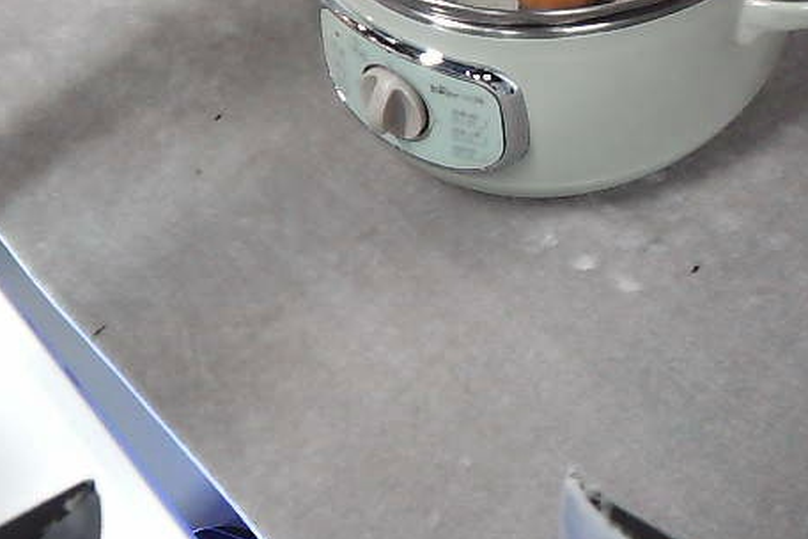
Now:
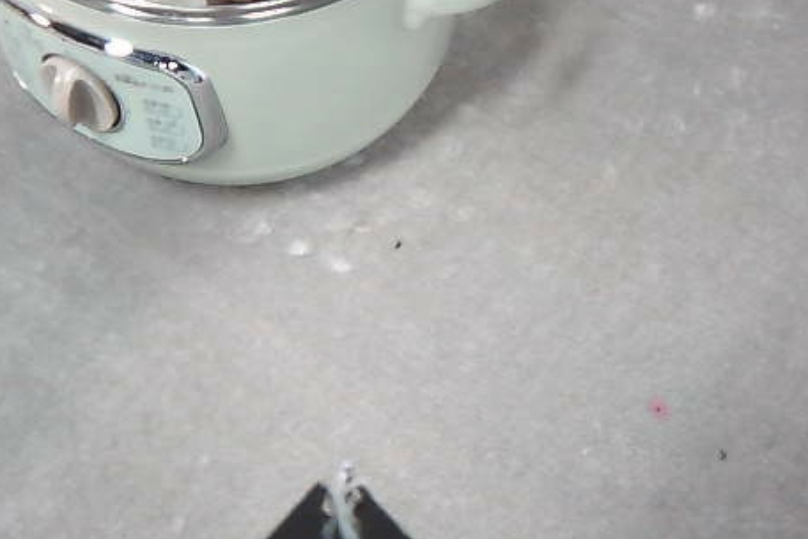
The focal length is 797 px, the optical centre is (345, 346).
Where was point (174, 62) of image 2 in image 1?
[489, 74]
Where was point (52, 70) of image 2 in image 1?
[372, 80]
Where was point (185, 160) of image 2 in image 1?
[482, 170]
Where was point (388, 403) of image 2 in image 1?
[665, 434]
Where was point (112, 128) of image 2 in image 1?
[417, 136]
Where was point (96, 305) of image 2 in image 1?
[379, 300]
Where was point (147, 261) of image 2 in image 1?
[431, 262]
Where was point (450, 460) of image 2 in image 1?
[731, 505]
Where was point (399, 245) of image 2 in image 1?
[697, 269]
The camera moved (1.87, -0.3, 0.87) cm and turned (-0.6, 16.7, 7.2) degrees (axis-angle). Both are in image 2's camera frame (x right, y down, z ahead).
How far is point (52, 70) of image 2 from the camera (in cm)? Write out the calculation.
In image 1: (372, 80)
Lens distortion: small
Without the rotation = (372, 80) rotated by (0.6, -16.7, -7.2) degrees = (99, 74)
Disparity in x = 99 - 52 = 47 px
Pixels from centre = 99 - 345 = -246 px
Depth = (focal length · move right - pixels from centre · move ahead) / disparity = (797 · 1.87 - (-246) · 0.87) / 47 = (1490.39 - (-214.02)) / 47 = 1704.41 / 47 = 36.3 cm
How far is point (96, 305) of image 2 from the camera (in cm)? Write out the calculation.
In image 1: (379, 300)
Lens distortion: small
Without the rotation = (379, 300) rotated by (0.6, -16.7, -7.2) degrees = (136, 301)
Disparity in x = 136 - 96 = 40 px
Pixels from centre = 136 - 345 = -209 px
Depth = (focal length · move right - pixels from centre · move ahead) / disparity = (797 · 1.87 - (-209) · 0.87) / 40 = (1490.39 - (-181.83)) / 40 = 1672.22 / 40 = 41.8 cm
